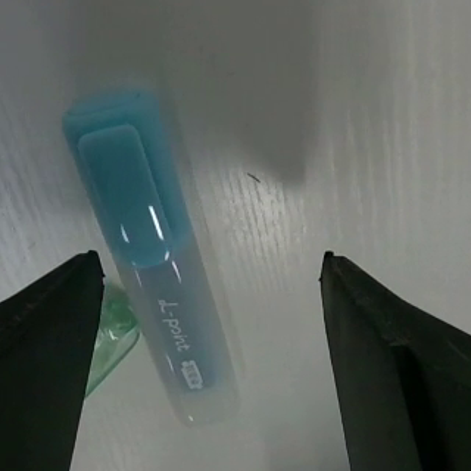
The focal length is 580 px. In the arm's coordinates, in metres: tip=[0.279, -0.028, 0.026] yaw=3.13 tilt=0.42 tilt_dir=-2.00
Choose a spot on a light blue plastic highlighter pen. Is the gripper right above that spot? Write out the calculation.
Light blue plastic highlighter pen: at (144, 240)
Where the gripper would land: (198, 223)
Offset right in the picture: about -0.016 m
Offset up in the picture: about 0.004 m
Picture right, in the arm's axes = (cos(yaw), sin(yaw)) = (cos(3.13), sin(3.13)) = (-1.000, 0.012)
Picture up, in the arm's axes = (-sin(yaw), cos(yaw)) = (-0.012, -1.000)
Move = offset right * picture right + offset up * picture up = -0.016 * (-1.000, 0.012) + 0.004 * (-0.012, -1.000) = (0.016, -0.004) m
Target = tip + move = (0.279, -0.028) + (0.016, -0.004) = (0.295, -0.032) m
Length of the move = sqrt(0.016^2 + (-0.004)^2) = 0.016 m
Lined up (within 0.02 m)? 0.016 < 0.02, so yes
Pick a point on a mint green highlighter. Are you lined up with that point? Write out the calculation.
Mint green highlighter: at (109, 343)
Where the gripper would land: (198, 223)
Offset right in the picture: about -0.030 m
Offset up in the picture: about -0.043 m
Picture right, in the arm's axes = (cos(yaw), sin(yaw)) = (cos(3.13), sin(3.13)) = (-1.000, 0.012)
Picture up, in the arm's axes = (-sin(yaw), cos(yaw)) = (-0.012, -1.000)
Move = offset right * picture right + offset up * picture up = -0.030 * (-1.000, 0.012) + (-0.043) * (-0.012, -1.000) = (0.031, 0.043) m
Target = tip + move = (0.279, -0.028) + (0.031, 0.043) = (0.310, 0.015) m
Length of the move = sqrt(0.031^2 + 0.043^2) = 0.053 m
Lined up (within 0.02 m)? 0.053 >= 0.02, so no
